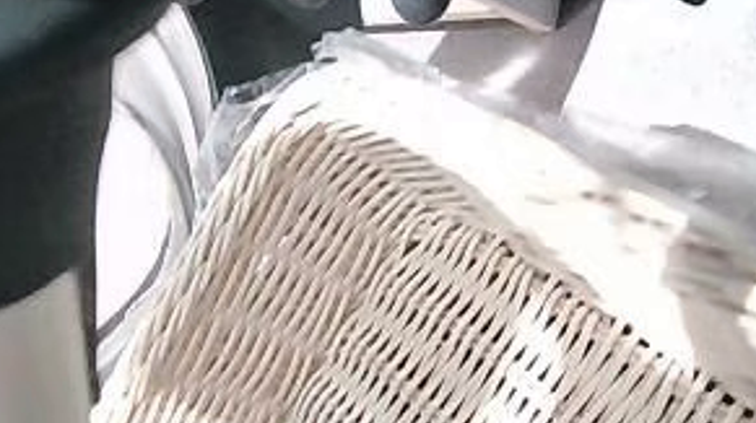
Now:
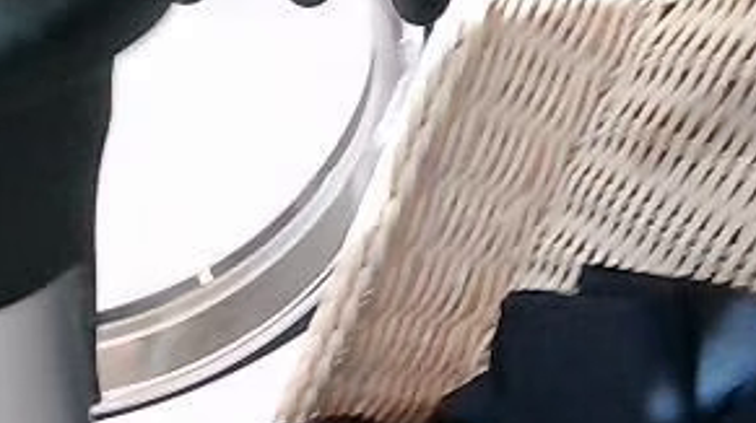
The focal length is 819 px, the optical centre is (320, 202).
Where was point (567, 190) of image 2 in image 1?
[306, 402]
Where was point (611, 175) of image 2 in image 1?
[344, 395]
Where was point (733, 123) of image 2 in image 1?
[442, 373]
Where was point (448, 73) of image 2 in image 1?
[193, 288]
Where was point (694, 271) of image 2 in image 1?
out of view
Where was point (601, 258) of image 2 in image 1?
out of view
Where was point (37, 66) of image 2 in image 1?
on the gripper
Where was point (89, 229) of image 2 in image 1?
on the gripper
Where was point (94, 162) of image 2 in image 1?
on the gripper
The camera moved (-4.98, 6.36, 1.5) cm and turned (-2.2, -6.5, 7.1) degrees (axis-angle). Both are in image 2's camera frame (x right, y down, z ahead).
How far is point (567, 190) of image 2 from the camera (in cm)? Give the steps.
In image 1: (306, 402)
Lens distortion: small
Without the rotation = (306, 402) rotated by (2.2, 6.5, -7.1) degrees = (422, 365)
Shift in y = 365 − 190 = 175 px
Pixels from centre = 365 − 202 = 163 px
Depth = (focal length × move down − pixels from centre × move ahead) ÷ shift = (819 × 6.36 − 163 × 1.5) ÷ 175 = (5208.84 − 244.5) ÷ 175 = 4964.34 ÷ 175 = 28.4 cm
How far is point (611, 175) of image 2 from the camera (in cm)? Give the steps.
In image 1: (344, 395)
Lens distortion: small
Without the rotation = (344, 395) rotated by (2.2, 6.5, -7.1) degrees = (459, 354)
Shift in y = 354 − 175 = 179 px
Pixels from centre = 354 − 202 = 152 px
Depth = (focal length × move down − pixels from centre × move ahead) ÷ shift = (819 × 6.36 − 152 × 1.5) ÷ 179 = (5208.84 − 228) ÷ 179 = 4980.84 ÷ 179 = 27.8 cm
